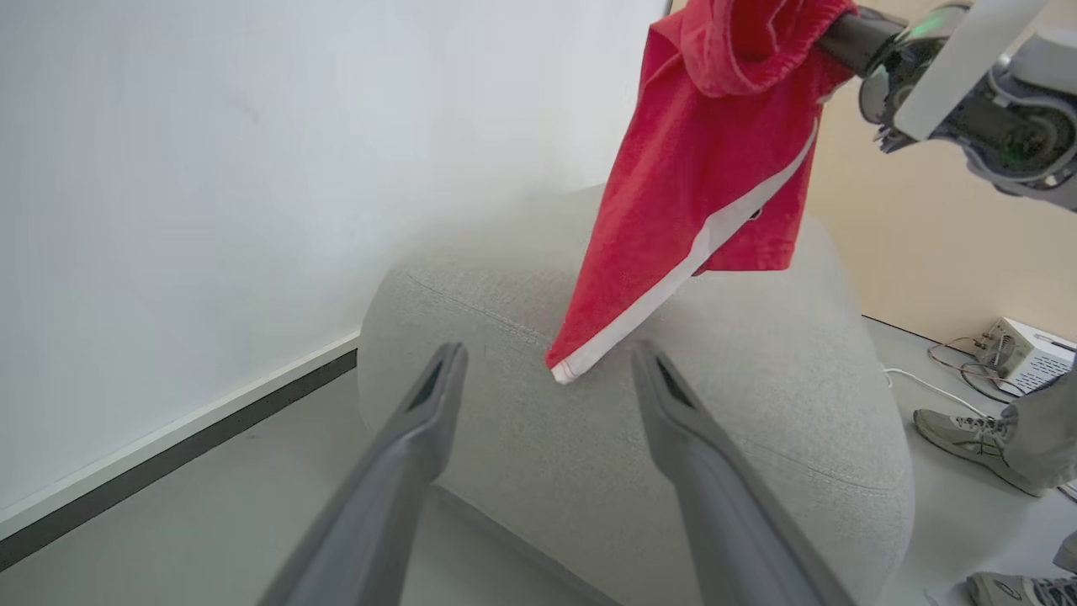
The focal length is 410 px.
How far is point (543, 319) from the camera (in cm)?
38.2
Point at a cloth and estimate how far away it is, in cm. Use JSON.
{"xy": [738, 78], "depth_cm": 20.9}
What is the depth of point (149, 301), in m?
0.430
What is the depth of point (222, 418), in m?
0.553
